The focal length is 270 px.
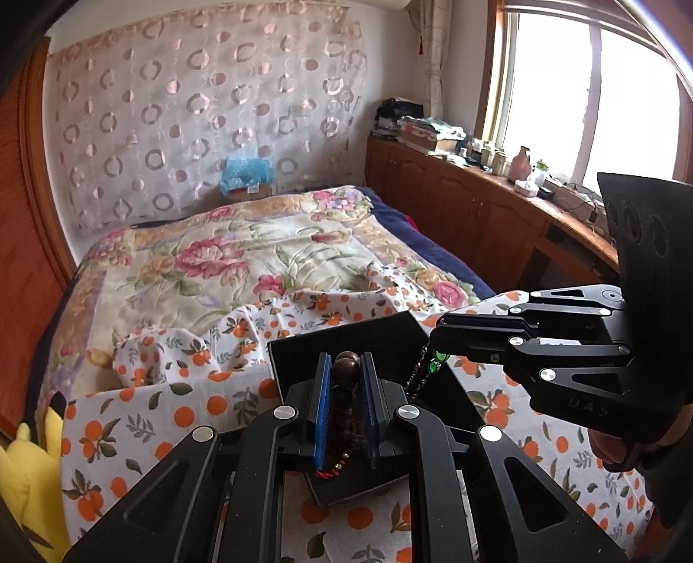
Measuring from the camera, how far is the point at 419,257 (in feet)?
3.092

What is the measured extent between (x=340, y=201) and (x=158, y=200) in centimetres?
131.0

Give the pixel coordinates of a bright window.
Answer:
[585, 95]

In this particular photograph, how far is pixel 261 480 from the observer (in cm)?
5.1

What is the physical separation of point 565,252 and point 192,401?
137.6 cm

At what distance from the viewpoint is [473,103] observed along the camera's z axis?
1365 mm

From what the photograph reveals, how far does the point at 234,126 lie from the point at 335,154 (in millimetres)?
804

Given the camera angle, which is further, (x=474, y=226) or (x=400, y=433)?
(x=474, y=226)

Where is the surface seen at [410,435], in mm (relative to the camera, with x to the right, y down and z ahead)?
(20, 43, 72)

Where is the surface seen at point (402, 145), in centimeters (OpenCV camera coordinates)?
(39.8, -105.7, 165.0)

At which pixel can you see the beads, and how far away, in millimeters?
(347, 368), 116 millimeters

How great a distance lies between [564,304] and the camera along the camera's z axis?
5.03 inches

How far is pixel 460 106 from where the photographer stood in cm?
146.8

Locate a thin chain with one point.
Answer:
(418,377)

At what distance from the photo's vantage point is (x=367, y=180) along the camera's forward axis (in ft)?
6.939

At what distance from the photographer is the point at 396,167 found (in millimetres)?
1757

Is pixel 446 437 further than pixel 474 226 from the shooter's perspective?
No

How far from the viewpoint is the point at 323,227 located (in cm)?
106.6

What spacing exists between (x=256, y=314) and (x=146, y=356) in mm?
298
